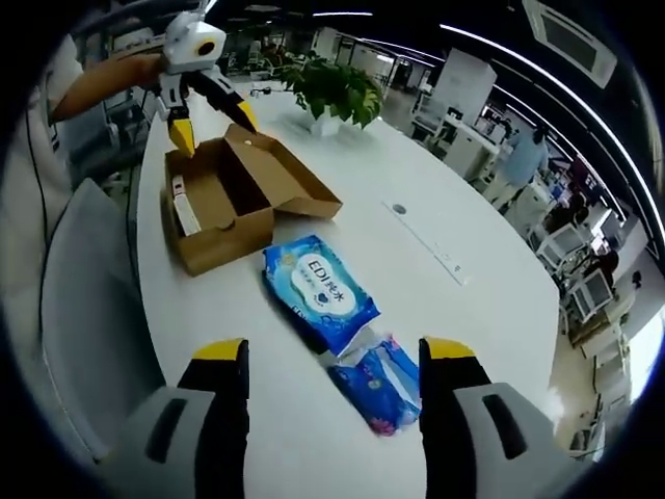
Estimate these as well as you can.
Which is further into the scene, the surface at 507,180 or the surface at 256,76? the surface at 256,76
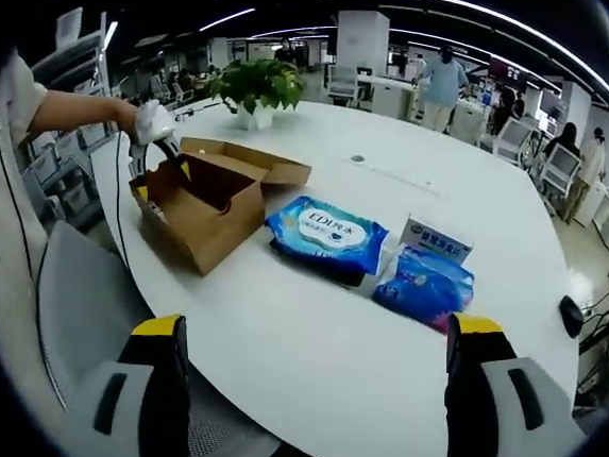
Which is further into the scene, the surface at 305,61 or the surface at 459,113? the surface at 305,61
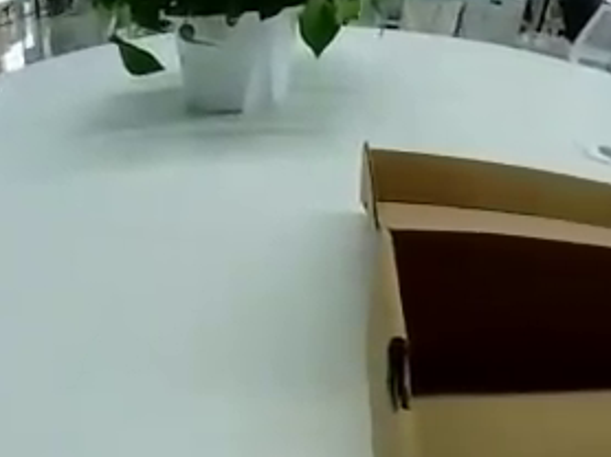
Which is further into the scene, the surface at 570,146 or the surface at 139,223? the surface at 570,146
